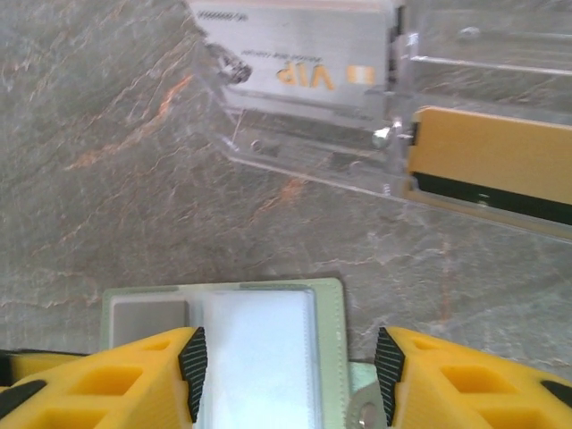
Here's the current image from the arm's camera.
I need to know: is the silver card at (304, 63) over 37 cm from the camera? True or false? false
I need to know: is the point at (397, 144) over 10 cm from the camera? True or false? true
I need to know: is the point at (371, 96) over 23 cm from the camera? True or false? false
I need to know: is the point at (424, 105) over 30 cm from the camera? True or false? false
